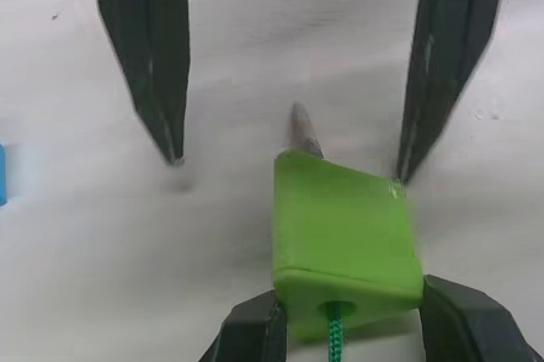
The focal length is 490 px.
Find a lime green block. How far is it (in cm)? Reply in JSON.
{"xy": [341, 233], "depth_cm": 9.6}
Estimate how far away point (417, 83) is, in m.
0.115
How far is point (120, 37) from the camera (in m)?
0.110
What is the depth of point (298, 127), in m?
0.151
